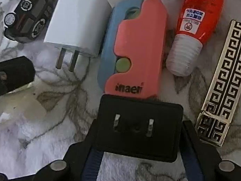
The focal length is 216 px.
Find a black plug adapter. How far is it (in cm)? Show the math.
Position in the image: (141, 128)
Edges: (95, 119), (180, 134)
Apparent size = √((180 − 95)² + (134 − 119)²) = 86 px
Physical size ≈ 3.8 cm
Distance = focal length × physical size / apparent size = 216 × 3.8 / 86 = 9.5 cm
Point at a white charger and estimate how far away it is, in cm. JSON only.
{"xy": [78, 25], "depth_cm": 14.4}
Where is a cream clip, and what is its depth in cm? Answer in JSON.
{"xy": [10, 113], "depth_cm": 12.7}
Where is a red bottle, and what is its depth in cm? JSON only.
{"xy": [201, 18], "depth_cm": 13.2}
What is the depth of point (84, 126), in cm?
15.0
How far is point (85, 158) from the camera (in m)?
0.082
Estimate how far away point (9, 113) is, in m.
0.126
